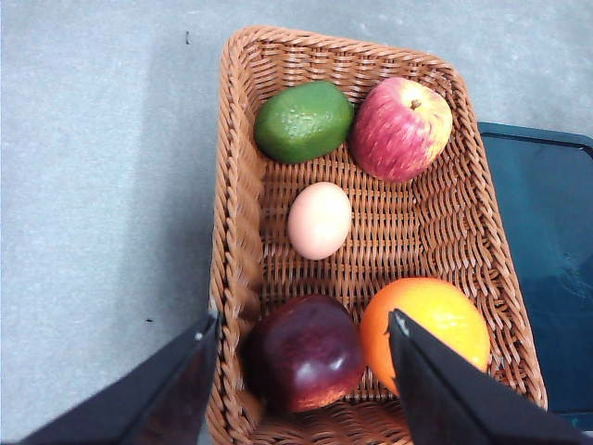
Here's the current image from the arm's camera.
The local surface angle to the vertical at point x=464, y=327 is 87°.
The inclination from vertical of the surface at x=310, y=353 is 79°.
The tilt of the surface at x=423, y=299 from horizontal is 22°.
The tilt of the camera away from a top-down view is 27°.
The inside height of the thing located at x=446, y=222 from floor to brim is 0.054 m.
